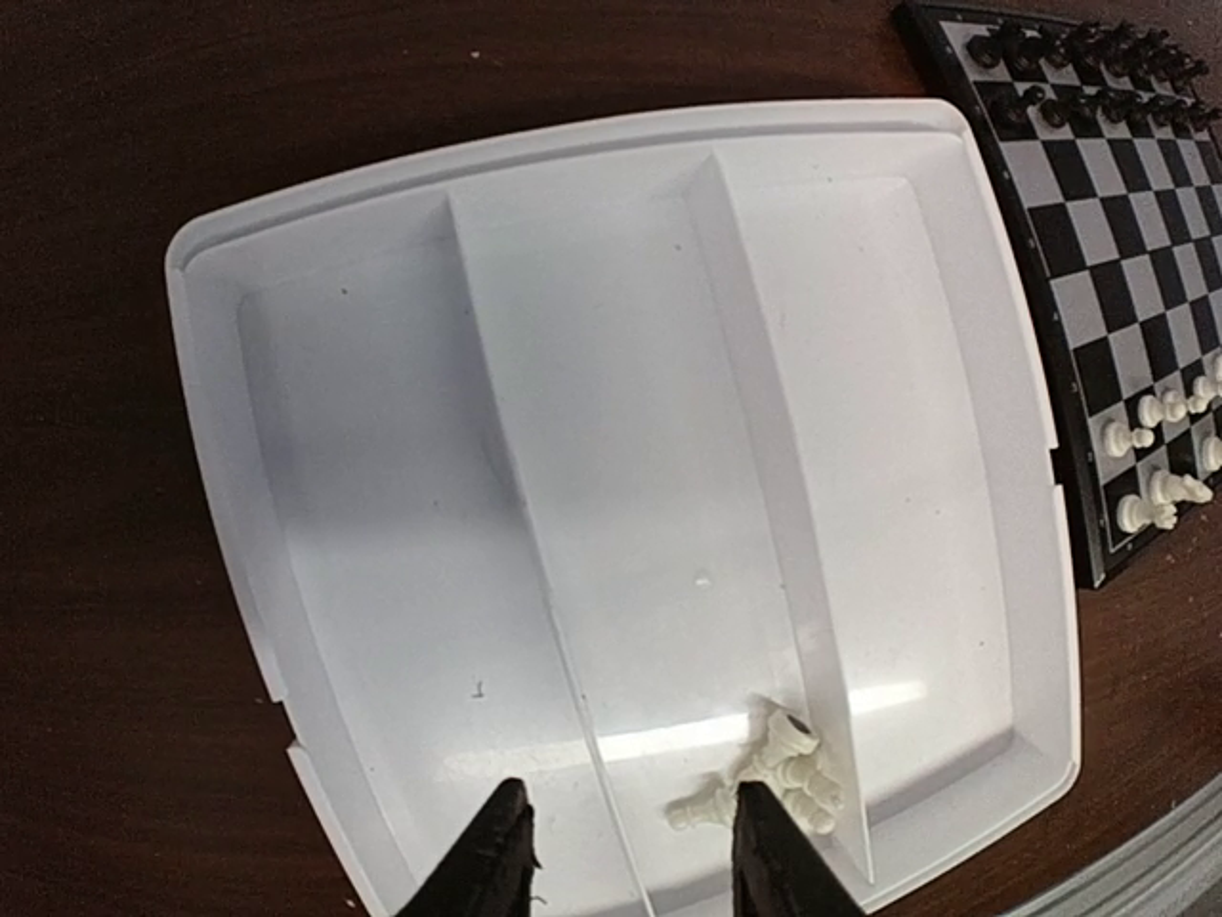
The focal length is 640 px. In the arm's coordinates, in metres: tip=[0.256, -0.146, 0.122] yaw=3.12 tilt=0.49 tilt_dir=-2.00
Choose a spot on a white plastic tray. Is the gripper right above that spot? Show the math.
White plastic tray: pixel (617, 434)
Where the gripper would land: (564, 651)
Error right in the image ≈ 0.018 m
Error up in the image ≈ 0.069 m
Image right, in the arm's axes = (cos(yaw), sin(yaw)) = (cos(3.12), sin(3.12)) = (-1.000, 0.022)
Image up, in the arm's axes = (-sin(yaw), cos(yaw)) = (-0.022, -1.000)
Move = error right × image right + error up × image up = 0.018 × (-1.000, 0.022) + 0.069 × (-0.022, -1.000) = (-0.020, -0.069) m
Goal = tip + move = (0.256, -0.146) + (-0.020, -0.069) = (0.236, -0.215) m
Length of the move = √((-0.020)² + (-0.069)²) = 0.072 m
Lined up (within 0.02 m)? 0.072 ≥ 0.02, so no
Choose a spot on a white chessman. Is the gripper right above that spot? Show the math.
White chessman: pixel (1135, 514)
Where the gripper would land: (564, 651)
Error right in the image ≈ 0.252 m
Error up in the image ≈ 0.039 m
Image right, in the arm's axes = (cos(yaw), sin(yaw)) = (cos(3.12), sin(3.12)) = (-1.000, 0.022)
Image up, in the arm's axes = (-sin(yaw), cos(yaw)) = (-0.022, -1.000)
Move = error right × image right + error up × image up = 0.252 × (-1.000, 0.022) + 0.039 × (-0.022, -1.000) = (-0.253, -0.033) m
Goal = tip + move = (0.256, -0.146) + (-0.253, -0.033) = (0.003, -0.179) m
Length of the move = √((-0.253)² + (-0.033)²) = 0.255 m
Lined up (within 0.02 m)? 0.255 ≥ 0.02, so no
